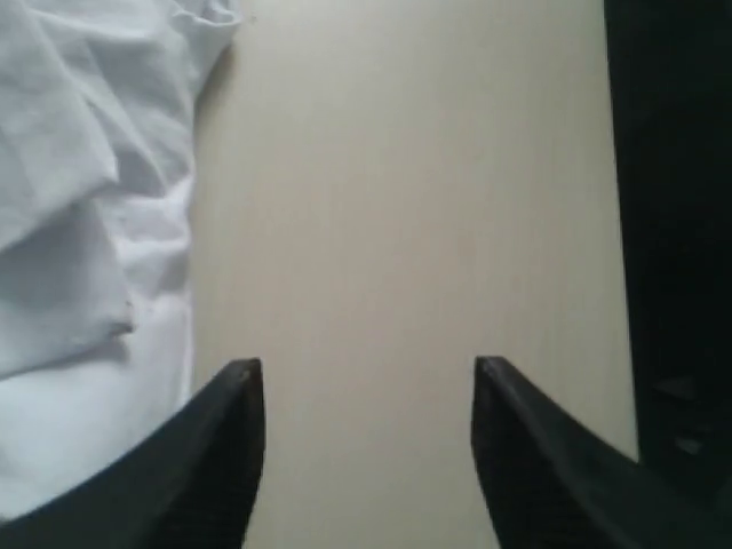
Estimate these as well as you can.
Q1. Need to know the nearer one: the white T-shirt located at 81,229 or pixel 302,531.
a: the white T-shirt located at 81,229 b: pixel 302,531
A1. a

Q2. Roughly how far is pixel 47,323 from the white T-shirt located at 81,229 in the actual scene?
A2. 0.03 meters

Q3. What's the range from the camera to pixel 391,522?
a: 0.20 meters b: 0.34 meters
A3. a

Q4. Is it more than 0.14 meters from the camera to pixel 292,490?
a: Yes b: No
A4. a

